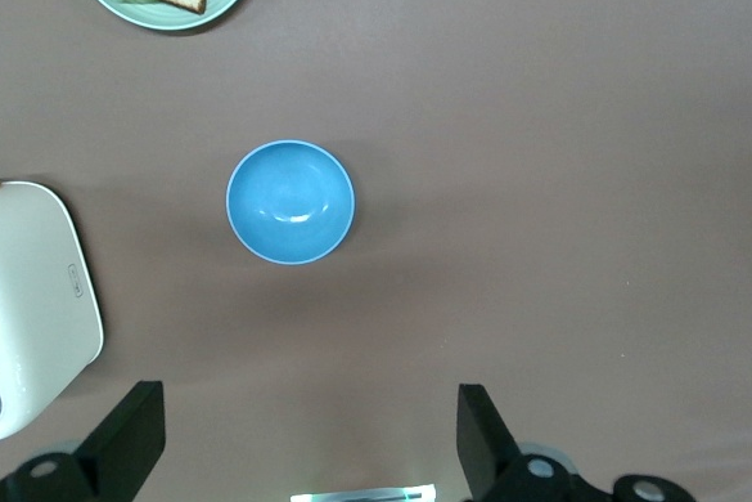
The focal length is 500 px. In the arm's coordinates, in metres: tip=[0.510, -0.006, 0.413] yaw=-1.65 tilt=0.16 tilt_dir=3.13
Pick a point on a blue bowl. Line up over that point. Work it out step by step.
Blue bowl: pixel (291, 195)
Where the gripper would land: (330, 175)
Gap right in the image ≈ -0.046 m
Gap up in the image ≈ -0.025 m
Image right, in the arm's axes = (cos(yaw), sin(yaw)) = (cos(-1.65), sin(-1.65)) = (-0.079, -0.997)
Image up, in the arm's axes = (-sin(yaw), cos(yaw)) = (0.997, -0.079)
Move = gap right * image right + gap up * image up = -0.046 * (-0.079, -0.997) + (-0.025) * (0.997, -0.079) = (-0.021, 0.048) m
Target = tip + move = (0.510, -0.006) + (-0.021, 0.048) = (0.489, 0.042) m
Length of the move = sqrt((-0.021)^2 + 0.048^2) = 0.052 m
Lined up before moving (within 0.02 m)? 0.052 >= 0.02, so no
